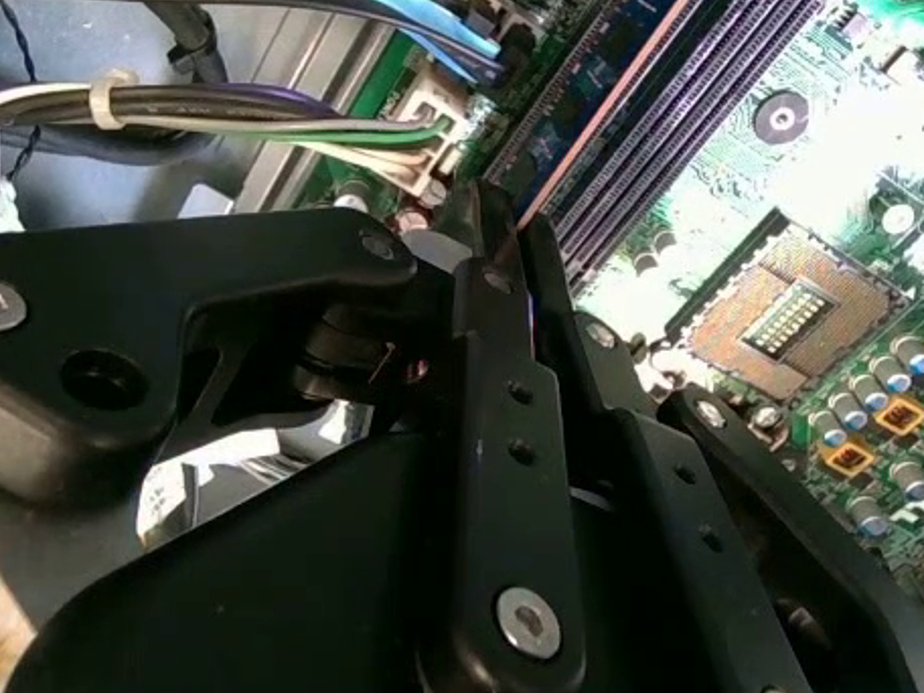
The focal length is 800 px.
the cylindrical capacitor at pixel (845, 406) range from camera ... 21.1 centimetres
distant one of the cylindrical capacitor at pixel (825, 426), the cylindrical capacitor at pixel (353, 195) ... the cylindrical capacitor at pixel (825, 426)
